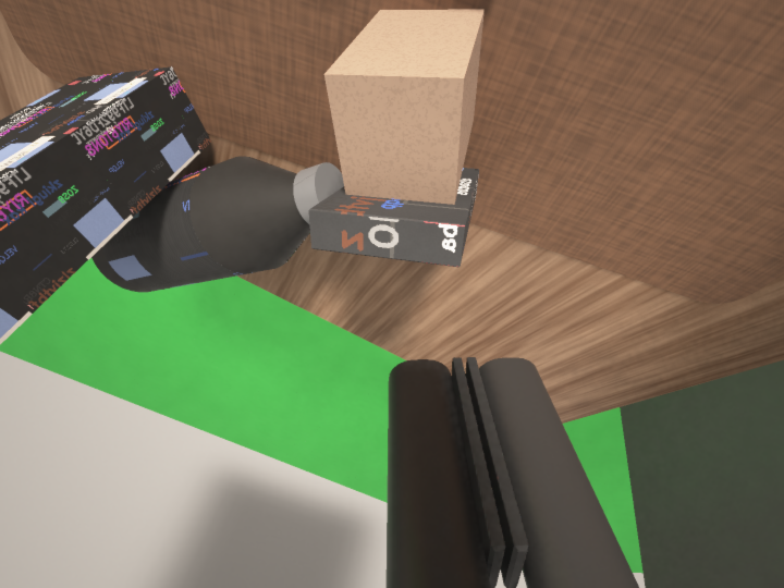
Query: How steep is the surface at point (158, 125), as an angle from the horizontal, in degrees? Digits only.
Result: 90
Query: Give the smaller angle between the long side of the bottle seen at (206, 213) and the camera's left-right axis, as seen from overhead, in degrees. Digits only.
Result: 25
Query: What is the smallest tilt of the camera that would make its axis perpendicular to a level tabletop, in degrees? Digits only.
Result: 52
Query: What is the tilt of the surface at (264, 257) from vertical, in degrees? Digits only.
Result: 51
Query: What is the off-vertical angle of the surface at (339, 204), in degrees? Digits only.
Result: 21
